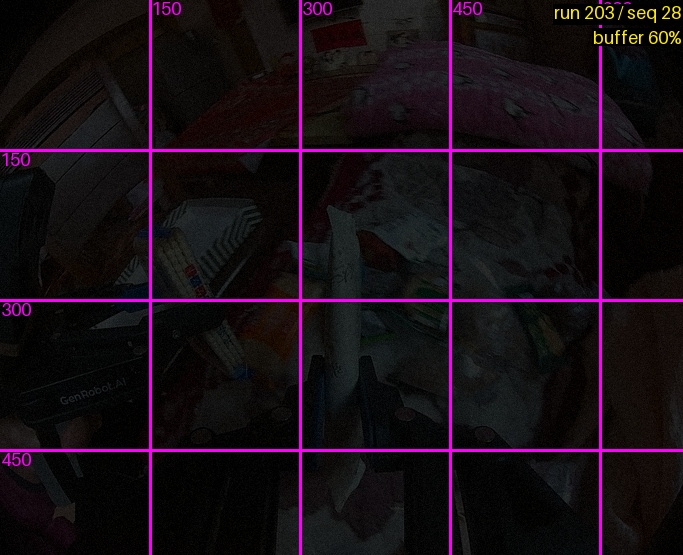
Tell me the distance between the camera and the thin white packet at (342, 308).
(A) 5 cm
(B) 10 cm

B

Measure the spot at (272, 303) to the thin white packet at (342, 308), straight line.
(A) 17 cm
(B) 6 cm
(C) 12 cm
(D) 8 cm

A

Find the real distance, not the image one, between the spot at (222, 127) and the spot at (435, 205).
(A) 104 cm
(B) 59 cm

A

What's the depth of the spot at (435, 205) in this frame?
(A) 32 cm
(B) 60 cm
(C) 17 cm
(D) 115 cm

A

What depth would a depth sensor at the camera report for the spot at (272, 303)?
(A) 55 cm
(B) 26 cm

B

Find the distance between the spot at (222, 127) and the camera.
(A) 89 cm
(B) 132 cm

A

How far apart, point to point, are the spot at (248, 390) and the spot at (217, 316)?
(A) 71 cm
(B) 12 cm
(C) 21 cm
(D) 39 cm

B

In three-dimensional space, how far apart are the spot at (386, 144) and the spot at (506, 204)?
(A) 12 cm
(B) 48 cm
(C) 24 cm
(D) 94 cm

C

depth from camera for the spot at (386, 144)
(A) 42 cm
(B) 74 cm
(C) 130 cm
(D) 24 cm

A

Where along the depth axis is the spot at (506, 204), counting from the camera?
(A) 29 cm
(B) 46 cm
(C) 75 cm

A

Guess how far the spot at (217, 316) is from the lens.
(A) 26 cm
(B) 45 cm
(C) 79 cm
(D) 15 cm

D

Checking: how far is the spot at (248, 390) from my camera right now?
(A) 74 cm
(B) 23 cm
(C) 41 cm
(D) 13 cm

B

